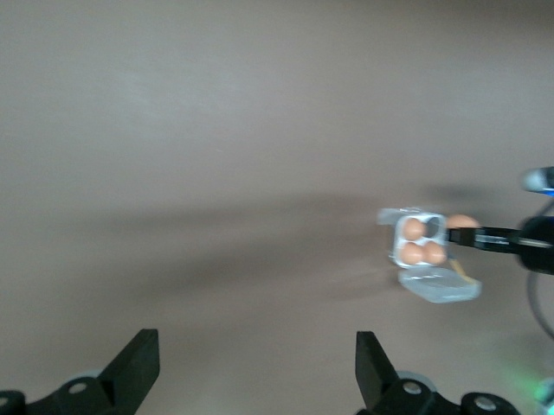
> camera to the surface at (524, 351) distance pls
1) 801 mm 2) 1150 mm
1
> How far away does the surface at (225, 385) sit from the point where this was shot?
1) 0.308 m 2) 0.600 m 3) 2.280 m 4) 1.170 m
2
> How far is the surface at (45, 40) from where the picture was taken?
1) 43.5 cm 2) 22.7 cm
1
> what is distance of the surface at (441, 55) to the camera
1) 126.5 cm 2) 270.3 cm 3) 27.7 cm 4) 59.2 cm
4
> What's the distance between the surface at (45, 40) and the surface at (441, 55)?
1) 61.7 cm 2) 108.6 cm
1
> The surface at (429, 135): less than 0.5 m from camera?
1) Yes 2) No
2
